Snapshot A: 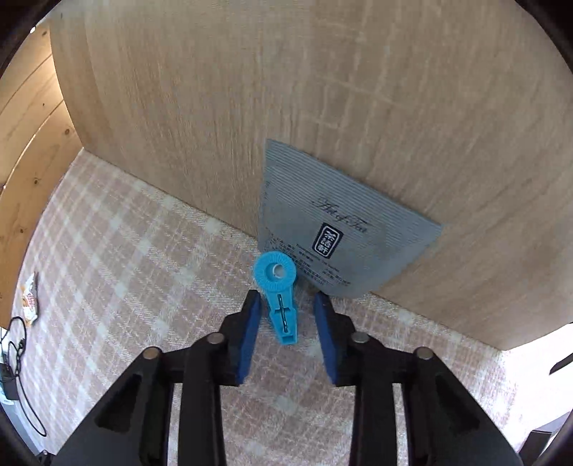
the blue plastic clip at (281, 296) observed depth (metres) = 0.110
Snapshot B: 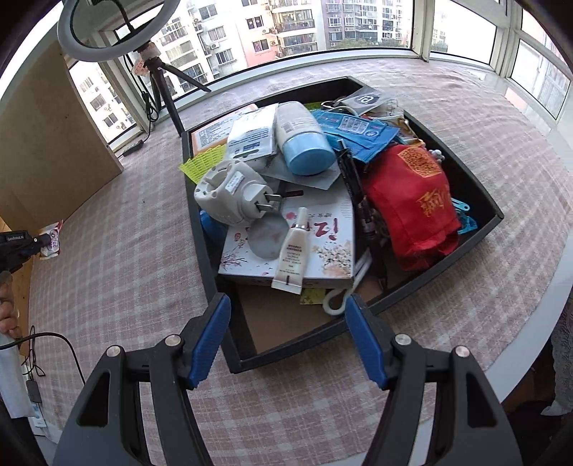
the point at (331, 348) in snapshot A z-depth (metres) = 0.081
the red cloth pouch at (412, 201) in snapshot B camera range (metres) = 0.152
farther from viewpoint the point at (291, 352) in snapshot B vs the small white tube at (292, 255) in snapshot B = small white tube at (292, 255) in snapshot B
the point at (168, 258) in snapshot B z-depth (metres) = 0.252
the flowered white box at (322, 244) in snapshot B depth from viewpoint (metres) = 0.173
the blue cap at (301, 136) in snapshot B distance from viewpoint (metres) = 0.178
